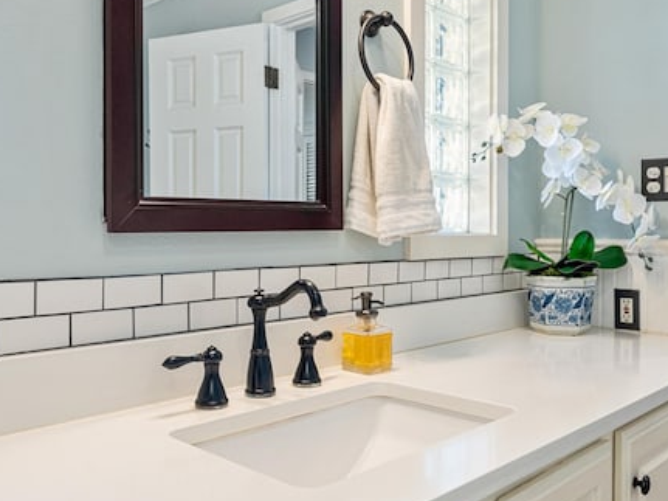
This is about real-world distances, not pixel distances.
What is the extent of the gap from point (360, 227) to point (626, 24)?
104cm

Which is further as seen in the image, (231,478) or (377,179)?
(377,179)

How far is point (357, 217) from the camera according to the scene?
1.43 meters

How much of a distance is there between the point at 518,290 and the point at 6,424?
4.54ft

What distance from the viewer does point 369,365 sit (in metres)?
1.27

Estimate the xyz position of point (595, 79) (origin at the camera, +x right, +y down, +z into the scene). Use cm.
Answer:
(75, -49, 189)

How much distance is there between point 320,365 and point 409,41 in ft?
2.60

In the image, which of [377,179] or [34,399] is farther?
[377,179]

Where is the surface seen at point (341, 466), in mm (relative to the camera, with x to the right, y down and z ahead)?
(14, 371, 1145)

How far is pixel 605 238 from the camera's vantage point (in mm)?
1857

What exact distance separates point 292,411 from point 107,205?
1.43ft

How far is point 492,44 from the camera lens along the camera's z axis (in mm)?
1826

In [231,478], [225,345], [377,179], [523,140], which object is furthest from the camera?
[523,140]

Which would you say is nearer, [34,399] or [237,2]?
[34,399]

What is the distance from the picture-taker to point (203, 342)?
3.71ft

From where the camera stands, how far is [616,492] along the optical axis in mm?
1062

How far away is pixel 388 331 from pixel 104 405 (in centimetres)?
55

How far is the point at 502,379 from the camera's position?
1232 millimetres

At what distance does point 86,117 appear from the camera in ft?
3.39

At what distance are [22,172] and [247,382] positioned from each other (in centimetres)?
47

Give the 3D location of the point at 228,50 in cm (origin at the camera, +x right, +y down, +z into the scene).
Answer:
(-19, -37, 125)

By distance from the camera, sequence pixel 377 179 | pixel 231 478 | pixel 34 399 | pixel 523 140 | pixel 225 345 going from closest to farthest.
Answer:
pixel 231 478, pixel 34 399, pixel 225 345, pixel 377 179, pixel 523 140

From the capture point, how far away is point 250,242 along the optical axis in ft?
4.12
